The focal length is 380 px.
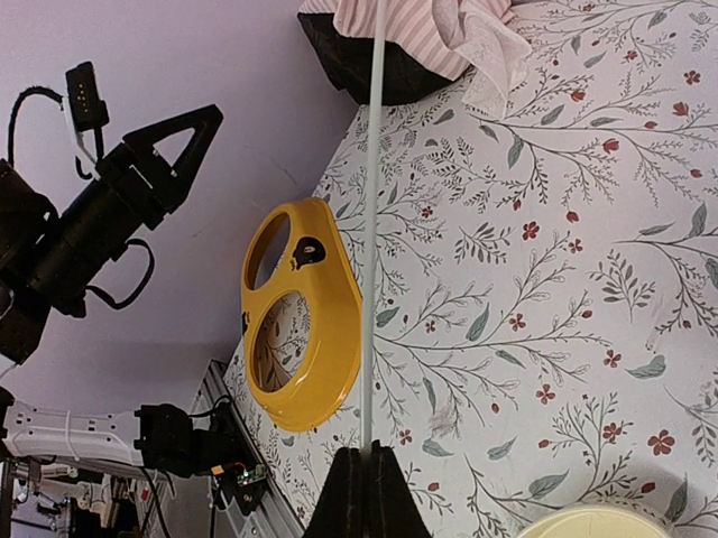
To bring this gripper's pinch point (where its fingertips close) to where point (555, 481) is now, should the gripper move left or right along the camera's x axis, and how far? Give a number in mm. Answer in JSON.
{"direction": "right", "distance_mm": 131}

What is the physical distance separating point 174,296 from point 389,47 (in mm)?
520

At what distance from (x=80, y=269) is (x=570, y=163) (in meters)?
0.413

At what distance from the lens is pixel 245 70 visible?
1.839 feet

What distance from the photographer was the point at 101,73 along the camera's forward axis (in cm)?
43.5

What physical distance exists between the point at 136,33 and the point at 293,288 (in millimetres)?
467

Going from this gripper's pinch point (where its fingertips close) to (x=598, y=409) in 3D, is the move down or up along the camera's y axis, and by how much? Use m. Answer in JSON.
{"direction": "down", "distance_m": 0.043}

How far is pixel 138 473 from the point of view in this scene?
61.4cm

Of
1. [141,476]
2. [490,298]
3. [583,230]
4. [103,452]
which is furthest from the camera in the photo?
[141,476]

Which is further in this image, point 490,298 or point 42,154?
point 42,154

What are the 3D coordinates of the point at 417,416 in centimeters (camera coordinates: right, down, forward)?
(5.0, 13.0, 31.5)

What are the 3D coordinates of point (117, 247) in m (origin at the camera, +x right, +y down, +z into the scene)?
(-0.192, -0.016, 0.260)

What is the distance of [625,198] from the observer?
9.57 inches

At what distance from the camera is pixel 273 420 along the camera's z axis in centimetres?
45.1

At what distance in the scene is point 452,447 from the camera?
0.914 feet

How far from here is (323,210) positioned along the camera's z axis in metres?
0.555

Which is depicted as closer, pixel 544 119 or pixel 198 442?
pixel 544 119

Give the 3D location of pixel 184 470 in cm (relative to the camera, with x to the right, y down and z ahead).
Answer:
(-23.2, 26.8, 41.9)

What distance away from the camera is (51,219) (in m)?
0.229

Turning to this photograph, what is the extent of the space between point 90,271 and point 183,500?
568mm

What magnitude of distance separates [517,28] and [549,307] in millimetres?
362

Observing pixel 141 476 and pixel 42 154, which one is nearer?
pixel 42 154

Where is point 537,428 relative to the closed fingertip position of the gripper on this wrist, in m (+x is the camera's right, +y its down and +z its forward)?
(0.124, 0.062, 0.142)

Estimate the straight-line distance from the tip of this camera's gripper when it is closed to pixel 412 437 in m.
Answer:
0.241

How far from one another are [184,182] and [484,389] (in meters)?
0.278

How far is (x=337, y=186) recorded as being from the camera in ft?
1.847

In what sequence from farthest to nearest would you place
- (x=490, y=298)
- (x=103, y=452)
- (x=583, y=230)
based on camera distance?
(x=103, y=452)
(x=490, y=298)
(x=583, y=230)
